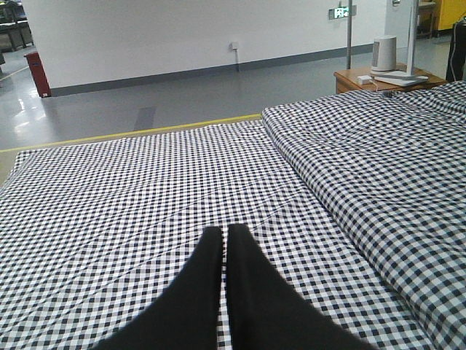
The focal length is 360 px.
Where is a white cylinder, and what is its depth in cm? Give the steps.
Pixel: (384, 51)
Edge pixels: (383, 36), (383, 71)
Size in pixels = 71 - 36 = 35 px
Physical size ~ 17.8 cm
Depth = focal length * physical size / size in pixels = 360 * 17.8 / 35 = 183.1 cm
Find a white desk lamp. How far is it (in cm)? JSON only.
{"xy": [398, 78], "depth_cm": 179.9}
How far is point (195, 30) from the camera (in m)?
4.520
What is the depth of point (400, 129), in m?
1.082
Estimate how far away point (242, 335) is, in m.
0.067
